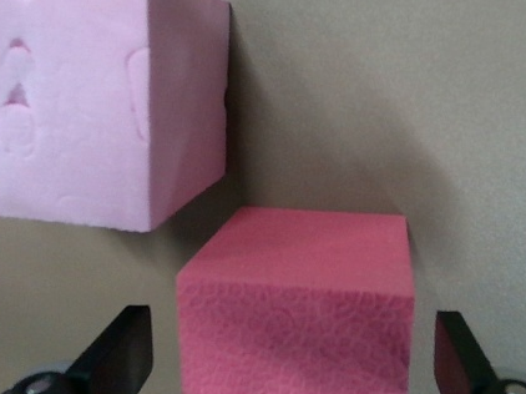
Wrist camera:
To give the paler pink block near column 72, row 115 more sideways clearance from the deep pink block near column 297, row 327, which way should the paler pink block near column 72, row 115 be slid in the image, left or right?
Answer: Left
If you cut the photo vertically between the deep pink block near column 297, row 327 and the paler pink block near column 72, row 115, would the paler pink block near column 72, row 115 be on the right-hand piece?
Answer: No
